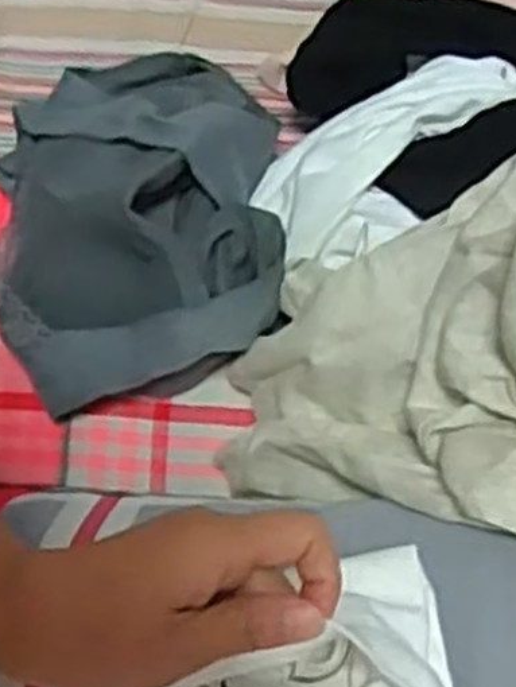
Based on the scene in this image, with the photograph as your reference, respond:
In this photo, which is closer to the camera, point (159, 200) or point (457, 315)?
point (457, 315)

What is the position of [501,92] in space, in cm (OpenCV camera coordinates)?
(16.9, -17.3, 74.7)

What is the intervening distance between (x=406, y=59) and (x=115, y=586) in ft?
1.78

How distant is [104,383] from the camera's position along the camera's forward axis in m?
0.76

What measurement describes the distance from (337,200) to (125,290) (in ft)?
0.54

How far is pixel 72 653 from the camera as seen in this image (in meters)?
0.35

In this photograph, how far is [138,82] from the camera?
83.7cm

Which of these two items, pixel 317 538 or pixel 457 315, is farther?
pixel 457 315

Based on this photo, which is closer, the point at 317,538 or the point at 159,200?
the point at 317,538

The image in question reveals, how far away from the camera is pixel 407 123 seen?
751 mm

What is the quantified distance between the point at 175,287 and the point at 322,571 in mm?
411

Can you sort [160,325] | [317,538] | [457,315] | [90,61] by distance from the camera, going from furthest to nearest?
[90,61] > [160,325] > [457,315] > [317,538]

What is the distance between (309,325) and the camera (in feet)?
2.31

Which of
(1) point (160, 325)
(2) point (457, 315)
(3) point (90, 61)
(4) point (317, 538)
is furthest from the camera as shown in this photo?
(3) point (90, 61)

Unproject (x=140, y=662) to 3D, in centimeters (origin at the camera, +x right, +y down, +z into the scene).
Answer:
(-3.9, 10.5, 35.2)

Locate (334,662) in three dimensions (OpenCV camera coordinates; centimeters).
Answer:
(3.2, 13.1, 43.4)

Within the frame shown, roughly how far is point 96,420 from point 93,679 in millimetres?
462

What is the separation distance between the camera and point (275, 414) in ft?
2.42

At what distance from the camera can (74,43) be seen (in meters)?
0.94

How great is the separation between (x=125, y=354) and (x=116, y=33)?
0.33 metres

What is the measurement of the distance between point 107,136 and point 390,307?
0.840ft

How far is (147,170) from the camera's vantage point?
751 mm

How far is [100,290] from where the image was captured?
0.80 metres
